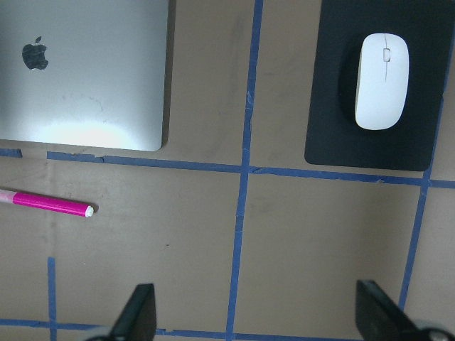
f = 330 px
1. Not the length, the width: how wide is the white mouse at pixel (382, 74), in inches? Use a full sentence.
The real-world width of the white mouse at pixel (382, 74) is close to 2.3 in.
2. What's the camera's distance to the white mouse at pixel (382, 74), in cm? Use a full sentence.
The z-distance from the camera to the white mouse at pixel (382, 74) is 38.1 cm.
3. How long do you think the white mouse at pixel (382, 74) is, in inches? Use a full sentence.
The physical length of the white mouse at pixel (382, 74) comes to roughly 4.4 in.
